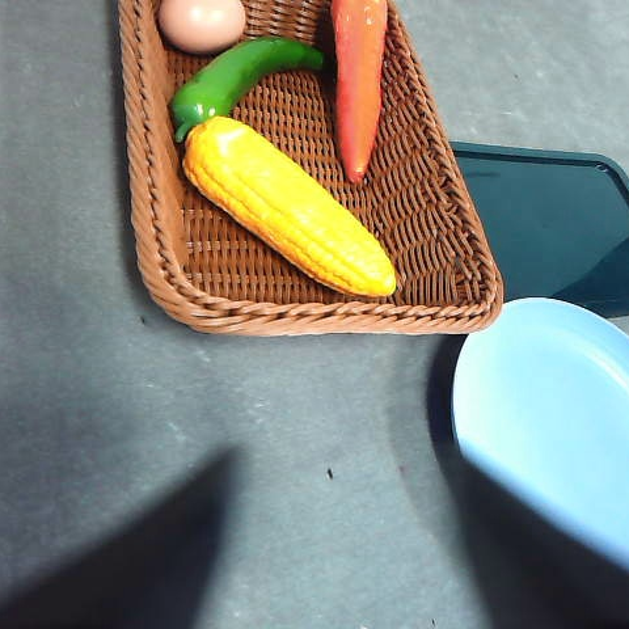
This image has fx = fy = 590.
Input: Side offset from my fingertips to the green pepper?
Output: left by 72 millimetres
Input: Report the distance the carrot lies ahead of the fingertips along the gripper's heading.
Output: 328 millimetres
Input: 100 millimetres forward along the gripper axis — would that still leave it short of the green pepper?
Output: yes
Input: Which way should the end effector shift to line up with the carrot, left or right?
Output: right
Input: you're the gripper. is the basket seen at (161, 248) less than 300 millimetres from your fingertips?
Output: yes
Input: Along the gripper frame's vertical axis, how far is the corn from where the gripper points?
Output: up by 14 millimetres
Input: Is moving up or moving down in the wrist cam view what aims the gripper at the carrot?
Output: up
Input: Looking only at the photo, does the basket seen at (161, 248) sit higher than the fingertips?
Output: yes
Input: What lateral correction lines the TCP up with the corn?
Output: left by 30 millimetres
